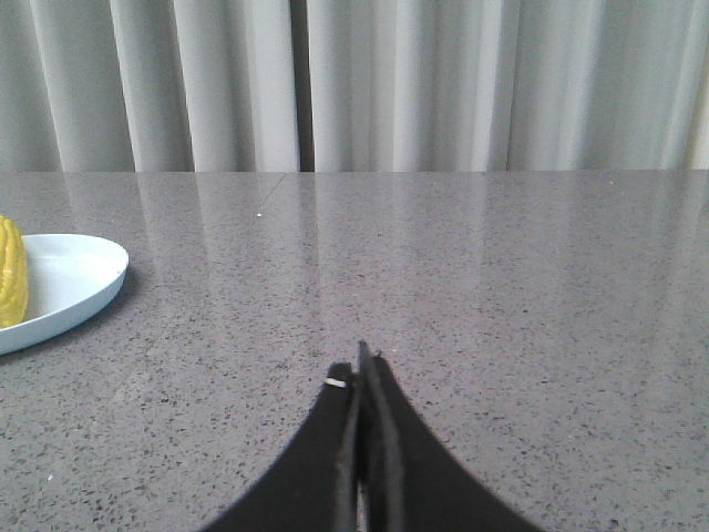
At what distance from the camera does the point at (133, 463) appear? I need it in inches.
9.6

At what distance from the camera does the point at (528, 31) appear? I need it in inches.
27.2

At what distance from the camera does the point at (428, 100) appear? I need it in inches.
28.3

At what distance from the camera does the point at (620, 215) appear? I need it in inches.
22.0

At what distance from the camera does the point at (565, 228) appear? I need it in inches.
20.6

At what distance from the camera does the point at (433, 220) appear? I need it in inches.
21.8

